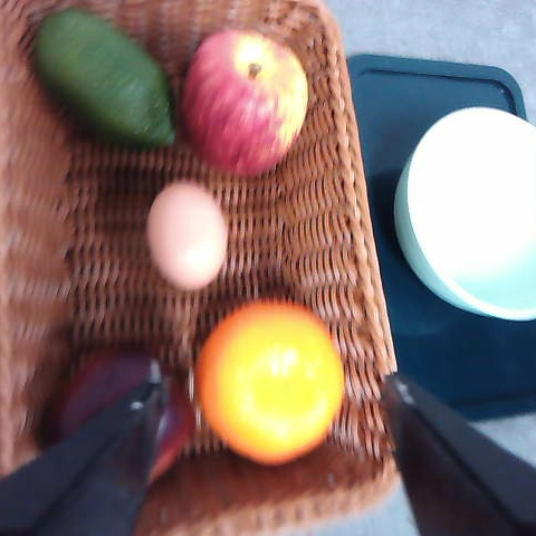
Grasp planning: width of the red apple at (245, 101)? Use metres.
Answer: roughly 0.067 metres
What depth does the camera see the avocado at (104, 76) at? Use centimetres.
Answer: roughly 25.9 centimetres
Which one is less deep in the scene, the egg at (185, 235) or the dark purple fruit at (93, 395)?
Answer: the dark purple fruit
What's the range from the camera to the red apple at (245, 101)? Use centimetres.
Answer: roughly 26.1 centimetres
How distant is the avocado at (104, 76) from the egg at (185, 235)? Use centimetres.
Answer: roughly 8.9 centimetres
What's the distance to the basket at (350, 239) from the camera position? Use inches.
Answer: roughly 11.5 inches
